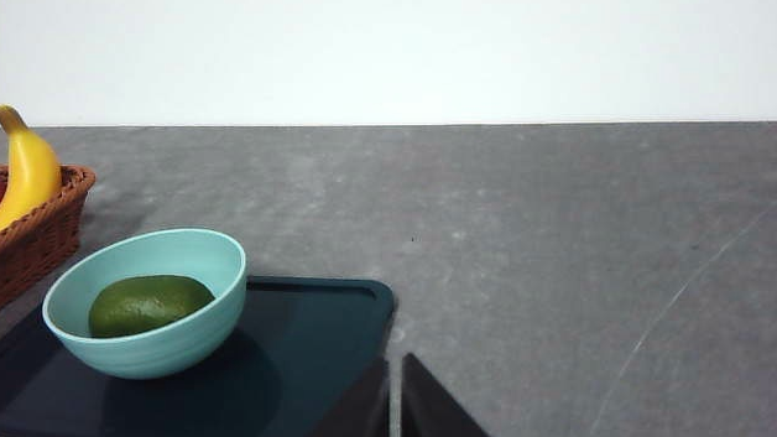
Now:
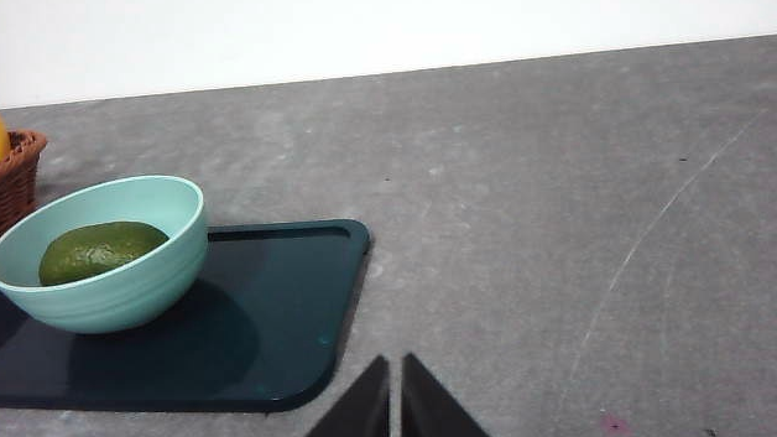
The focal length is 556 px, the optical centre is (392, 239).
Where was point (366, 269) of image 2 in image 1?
[389, 333]
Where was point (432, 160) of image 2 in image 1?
[455, 223]
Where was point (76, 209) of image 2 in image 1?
[126, 259]
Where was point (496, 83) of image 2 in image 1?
[520, 147]
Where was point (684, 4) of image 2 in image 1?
[706, 85]
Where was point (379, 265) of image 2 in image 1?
[401, 330]
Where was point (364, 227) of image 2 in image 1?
[389, 290]
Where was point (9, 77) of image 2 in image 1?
[54, 99]
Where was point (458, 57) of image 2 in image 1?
[484, 116]
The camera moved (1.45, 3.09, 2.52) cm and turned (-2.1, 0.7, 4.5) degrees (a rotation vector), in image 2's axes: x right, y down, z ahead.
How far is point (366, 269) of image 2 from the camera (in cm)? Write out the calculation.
Match in image 1: (389, 333)
Lens distortion: small
With the camera's turn undone = (389, 333) rotated by (2.1, -0.7, -4.5) degrees = (389, 312)
Disparity in y = 312 - 269 = 43 px
Pixels from centre = 312 - 239 = 73 px
Depth = (focal length × move down - pixels from centre × move ahead) / disparity = (556 × 3.09 - 73 × 2.52) / 43 = (1718.04 - 183.96) / 43 = 1534.08 / 43 = 35.7 cm
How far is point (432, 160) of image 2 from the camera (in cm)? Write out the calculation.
Match in image 1: (455, 223)
Lens distortion: small
With the camera's turn undone = (455, 223) rotated by (2.1, -0.7, -4.5) degrees = (446, 198)
Disparity in y = 198 - 160 = 38 px
Pixels from centre = 198 - 239 = -41 px
Depth = (focal length × move down - pixels from centre × move ahead) / disparity = (556 × 3.09 - (-41) × 2.52) / 38 = (1718.04 - (-103.32)) / 38 = 1821.36 / 38 = 47.9 cm
